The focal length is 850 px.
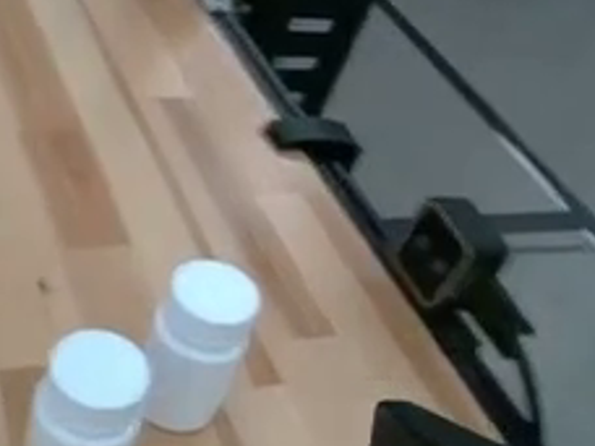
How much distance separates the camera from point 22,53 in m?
0.557

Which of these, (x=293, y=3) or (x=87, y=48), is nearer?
(x=87, y=48)

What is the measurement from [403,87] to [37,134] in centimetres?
226.3

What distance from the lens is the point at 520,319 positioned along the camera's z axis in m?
0.443

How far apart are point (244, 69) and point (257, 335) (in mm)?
267

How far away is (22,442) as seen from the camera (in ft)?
1.079

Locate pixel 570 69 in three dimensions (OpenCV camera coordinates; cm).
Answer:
(87.2, -50.1, 312.0)

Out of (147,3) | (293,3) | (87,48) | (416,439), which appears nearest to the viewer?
(416,439)

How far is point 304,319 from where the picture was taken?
0.447 meters

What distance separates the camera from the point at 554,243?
7.439 ft

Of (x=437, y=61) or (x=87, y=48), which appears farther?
(x=437, y=61)

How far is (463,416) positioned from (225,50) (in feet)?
1.102

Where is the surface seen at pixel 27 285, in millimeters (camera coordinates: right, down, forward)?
(-131, 30, 397)

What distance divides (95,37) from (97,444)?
0.389 meters

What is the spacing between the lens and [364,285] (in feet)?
1.587

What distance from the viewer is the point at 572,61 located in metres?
3.167

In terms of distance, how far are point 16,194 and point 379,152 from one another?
76.84 inches

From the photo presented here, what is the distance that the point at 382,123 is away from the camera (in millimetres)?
2477

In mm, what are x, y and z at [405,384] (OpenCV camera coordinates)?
(51, 80, 435)

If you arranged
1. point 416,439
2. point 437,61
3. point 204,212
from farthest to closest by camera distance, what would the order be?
point 437,61 > point 204,212 > point 416,439

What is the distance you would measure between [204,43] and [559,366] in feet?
4.821

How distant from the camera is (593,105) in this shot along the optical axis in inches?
116.28

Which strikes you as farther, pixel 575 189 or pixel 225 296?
pixel 575 189
